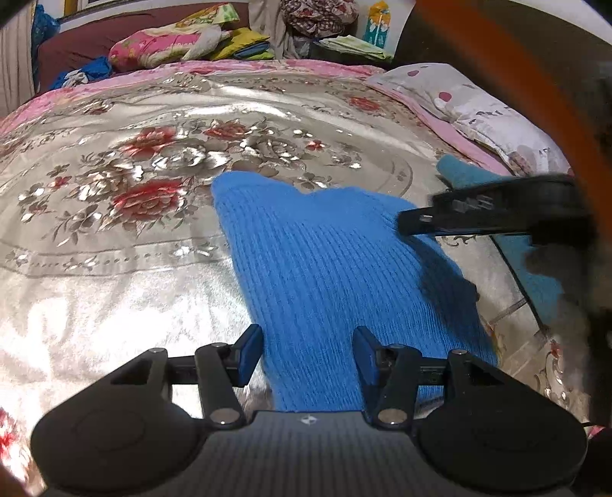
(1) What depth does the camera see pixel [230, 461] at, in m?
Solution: 0.045m.
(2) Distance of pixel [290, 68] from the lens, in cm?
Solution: 88.2cm.
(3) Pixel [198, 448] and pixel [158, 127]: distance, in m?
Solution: 0.518m.
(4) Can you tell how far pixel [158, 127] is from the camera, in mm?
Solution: 411mm.
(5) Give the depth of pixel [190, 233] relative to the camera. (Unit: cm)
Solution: 25.2cm.
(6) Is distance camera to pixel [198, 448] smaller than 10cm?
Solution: Yep.
